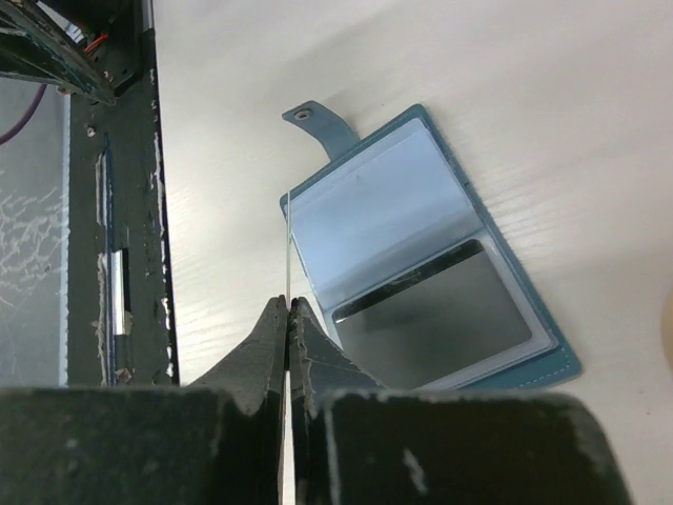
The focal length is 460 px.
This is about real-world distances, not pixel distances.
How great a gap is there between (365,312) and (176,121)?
0.235m

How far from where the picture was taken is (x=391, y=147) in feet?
0.844

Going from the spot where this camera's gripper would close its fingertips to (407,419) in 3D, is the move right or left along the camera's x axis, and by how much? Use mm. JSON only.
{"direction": "right", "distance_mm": 21}

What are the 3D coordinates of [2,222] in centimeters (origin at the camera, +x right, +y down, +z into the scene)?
(-35.5, -3.2, 44.9)

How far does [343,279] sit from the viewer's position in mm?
253

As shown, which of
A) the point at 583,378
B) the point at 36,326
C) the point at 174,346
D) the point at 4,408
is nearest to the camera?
the point at 4,408

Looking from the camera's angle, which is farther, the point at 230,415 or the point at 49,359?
the point at 49,359

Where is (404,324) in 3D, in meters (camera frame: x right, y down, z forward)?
(0.033, 0.036, 0.232)

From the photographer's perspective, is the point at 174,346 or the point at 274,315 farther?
the point at 174,346

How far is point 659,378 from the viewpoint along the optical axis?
0.629 ft

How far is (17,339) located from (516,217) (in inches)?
16.70

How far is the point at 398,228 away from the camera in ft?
0.806

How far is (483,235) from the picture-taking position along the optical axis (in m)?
0.228

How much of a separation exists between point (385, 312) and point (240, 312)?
102 mm

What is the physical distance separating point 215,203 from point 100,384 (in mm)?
163

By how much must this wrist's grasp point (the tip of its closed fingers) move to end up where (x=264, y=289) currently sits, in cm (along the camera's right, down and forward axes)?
(-3.0, 0.6, 13.6)

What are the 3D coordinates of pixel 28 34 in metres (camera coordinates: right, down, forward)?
(-0.115, -0.082, 0.159)

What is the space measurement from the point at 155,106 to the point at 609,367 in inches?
14.50

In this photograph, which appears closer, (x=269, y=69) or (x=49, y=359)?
(x=269, y=69)

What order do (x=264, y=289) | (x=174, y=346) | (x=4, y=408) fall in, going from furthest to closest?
(x=174, y=346) → (x=264, y=289) → (x=4, y=408)

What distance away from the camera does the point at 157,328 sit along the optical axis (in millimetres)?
318

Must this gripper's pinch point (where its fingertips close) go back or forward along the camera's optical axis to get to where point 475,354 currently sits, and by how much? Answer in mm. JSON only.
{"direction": "forward", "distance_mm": 66}

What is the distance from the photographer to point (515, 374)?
0.207 metres

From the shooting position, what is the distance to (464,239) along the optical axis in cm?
23.1

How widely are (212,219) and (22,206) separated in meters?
0.265

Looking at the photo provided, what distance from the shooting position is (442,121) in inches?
10.16

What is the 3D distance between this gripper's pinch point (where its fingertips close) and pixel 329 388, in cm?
7.4
